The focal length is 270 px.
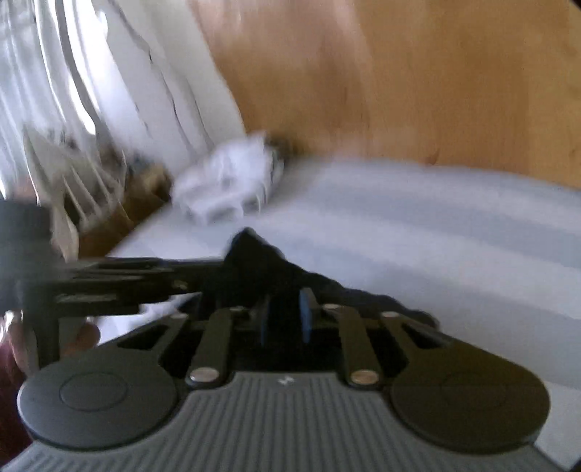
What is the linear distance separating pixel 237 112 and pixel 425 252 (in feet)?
1.778

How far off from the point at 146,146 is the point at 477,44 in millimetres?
784

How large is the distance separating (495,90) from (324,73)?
0.289 m

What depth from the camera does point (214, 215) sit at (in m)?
0.444

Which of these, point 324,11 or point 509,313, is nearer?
point 509,313

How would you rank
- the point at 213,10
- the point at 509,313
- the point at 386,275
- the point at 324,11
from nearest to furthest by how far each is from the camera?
the point at 509,313, the point at 386,275, the point at 324,11, the point at 213,10

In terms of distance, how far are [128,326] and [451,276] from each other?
363mm

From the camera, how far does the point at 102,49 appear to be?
19.68 inches

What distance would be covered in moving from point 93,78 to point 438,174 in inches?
40.14

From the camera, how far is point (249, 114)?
585 millimetres

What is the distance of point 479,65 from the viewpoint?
0.795ft

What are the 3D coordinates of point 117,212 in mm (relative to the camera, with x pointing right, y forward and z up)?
(-463, 652, 59)

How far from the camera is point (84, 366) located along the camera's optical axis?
0.048 meters

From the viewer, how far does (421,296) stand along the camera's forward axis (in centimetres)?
19.9

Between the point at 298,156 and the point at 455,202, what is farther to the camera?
the point at 298,156

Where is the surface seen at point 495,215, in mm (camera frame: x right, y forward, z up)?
(236, 234, 19)

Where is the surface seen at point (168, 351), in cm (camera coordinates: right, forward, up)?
(-3.2, 6.4, -3.2)

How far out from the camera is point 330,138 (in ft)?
1.635

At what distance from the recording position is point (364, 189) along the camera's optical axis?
14.54 inches

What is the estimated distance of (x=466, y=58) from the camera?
0.248m

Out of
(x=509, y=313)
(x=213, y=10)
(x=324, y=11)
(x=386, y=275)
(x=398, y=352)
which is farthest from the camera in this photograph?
(x=213, y=10)

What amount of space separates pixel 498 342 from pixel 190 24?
2.534 ft

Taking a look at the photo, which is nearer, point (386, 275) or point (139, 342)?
point (139, 342)
